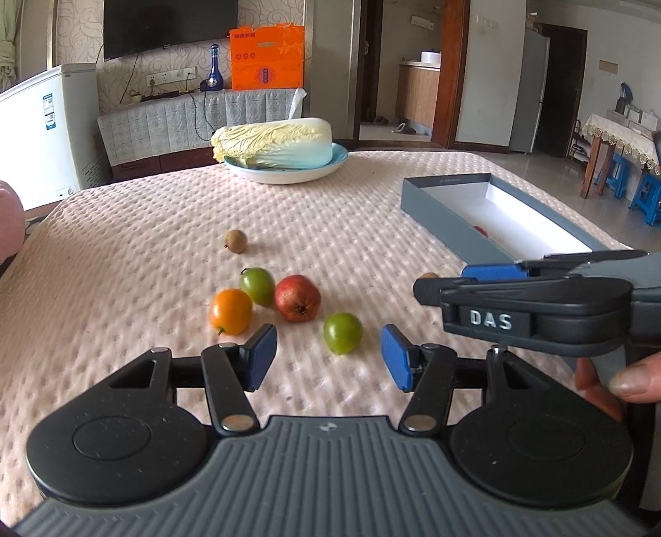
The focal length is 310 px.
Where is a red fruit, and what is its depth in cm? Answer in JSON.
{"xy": [297, 295], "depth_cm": 21.6}
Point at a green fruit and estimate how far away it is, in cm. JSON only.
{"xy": [343, 329], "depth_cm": 19.8}
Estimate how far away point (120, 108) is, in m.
1.45
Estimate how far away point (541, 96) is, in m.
2.52
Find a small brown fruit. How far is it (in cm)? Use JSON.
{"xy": [235, 239], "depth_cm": 29.0}
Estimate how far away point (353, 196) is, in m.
0.42
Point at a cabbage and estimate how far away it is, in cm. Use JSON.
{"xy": [297, 144], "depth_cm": 44.2}
